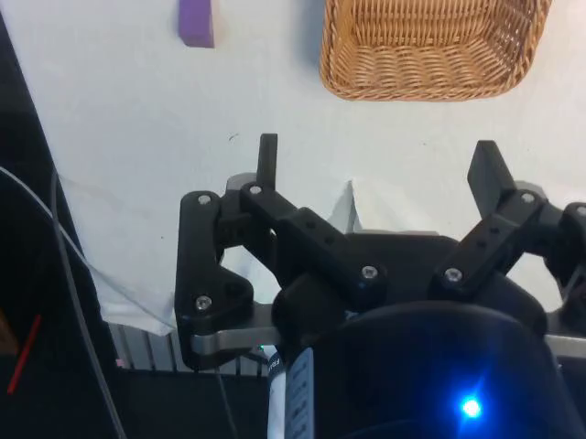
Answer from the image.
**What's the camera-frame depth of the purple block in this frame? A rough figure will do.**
533 mm

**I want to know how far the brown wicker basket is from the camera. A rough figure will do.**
551 mm

